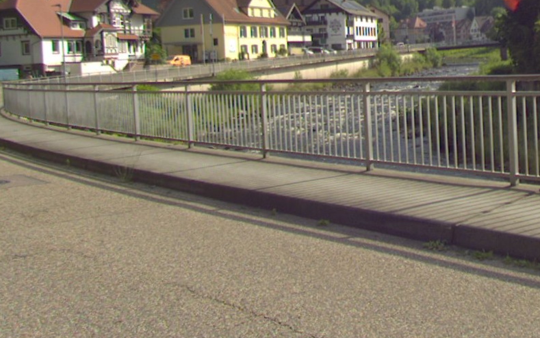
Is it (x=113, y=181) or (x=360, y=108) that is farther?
(x=113, y=181)

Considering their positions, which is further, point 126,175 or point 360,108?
point 126,175

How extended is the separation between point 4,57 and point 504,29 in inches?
2273

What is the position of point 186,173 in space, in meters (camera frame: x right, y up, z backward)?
(-1.15, -0.04, -10.54)

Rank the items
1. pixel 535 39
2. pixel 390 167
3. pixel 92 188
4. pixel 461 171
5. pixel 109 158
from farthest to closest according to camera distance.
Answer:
1. pixel 535 39
2. pixel 109 158
3. pixel 92 188
4. pixel 390 167
5. pixel 461 171

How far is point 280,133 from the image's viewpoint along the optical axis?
409 inches

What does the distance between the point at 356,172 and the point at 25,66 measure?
7964 centimetres

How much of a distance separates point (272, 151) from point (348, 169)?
1.69 m

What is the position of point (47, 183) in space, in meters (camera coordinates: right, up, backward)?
(-3.40, -0.16, -11.86)

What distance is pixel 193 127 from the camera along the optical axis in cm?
1250

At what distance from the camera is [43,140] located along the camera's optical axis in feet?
59.1

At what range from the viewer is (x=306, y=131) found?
9844mm

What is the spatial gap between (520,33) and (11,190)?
47.5 meters

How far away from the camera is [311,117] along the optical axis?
9913 millimetres

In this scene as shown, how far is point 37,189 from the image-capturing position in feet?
36.4

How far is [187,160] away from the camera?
1214cm

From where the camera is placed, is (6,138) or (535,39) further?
(535,39)

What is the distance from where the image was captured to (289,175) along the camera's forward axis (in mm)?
9489

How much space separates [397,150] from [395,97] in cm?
65

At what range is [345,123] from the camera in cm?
917

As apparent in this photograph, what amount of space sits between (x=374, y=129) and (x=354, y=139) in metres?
0.36

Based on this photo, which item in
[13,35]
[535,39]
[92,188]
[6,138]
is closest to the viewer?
[92,188]

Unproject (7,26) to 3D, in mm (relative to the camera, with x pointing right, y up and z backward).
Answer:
(-28856, 15925, -83212)
